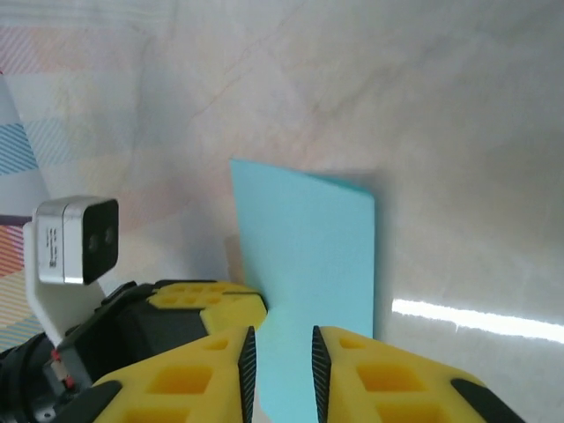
**Is the spot at pixel column 70, row 35 further back in the scene than the spot at pixel column 541, row 327?**
yes

**Is the spot at pixel column 496, row 252 further back in the scene than the spot at pixel column 14, row 334?**
no

**Is the spot at pixel column 54, row 247 further back in the scene than the spot at pixel column 482, row 341?**
yes

**So how far away from us is the spot at pixel column 304, row 349 in this picture (centimetres)? Roughly is fine. Write numbers in words.**
twenty centimetres

**Give the 3D distance separating the spot at pixel column 304, row 349 and the spot at pixel column 14, row 334. I need it in centimetres. Roughly is fine. Write numbers in words.**
sixty-seven centimetres

**Taking depth into account, what's the distance between the spot at pixel column 541, row 327 and the spot at pixel column 482, row 341 (centimetres)? Roughly is fine. Write numbers in words.**
two centimetres

